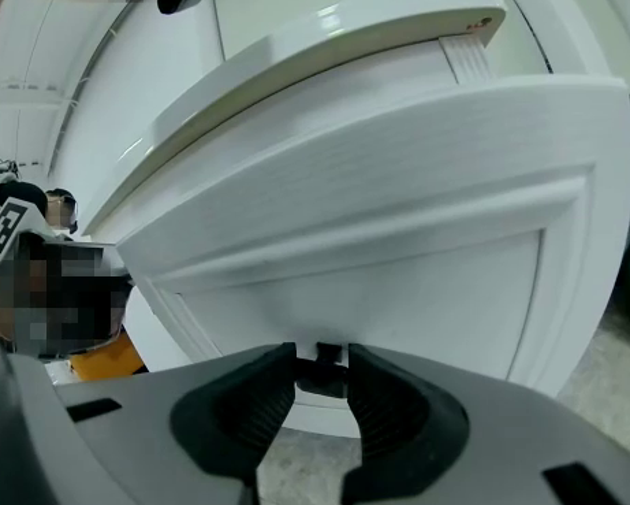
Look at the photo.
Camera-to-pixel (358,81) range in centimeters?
~17.0 centimetres
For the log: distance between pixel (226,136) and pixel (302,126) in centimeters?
~10.6 centimetres
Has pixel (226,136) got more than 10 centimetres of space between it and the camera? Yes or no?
yes
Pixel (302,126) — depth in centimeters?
~20.2 centimetres
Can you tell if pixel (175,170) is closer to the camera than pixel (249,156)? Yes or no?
no
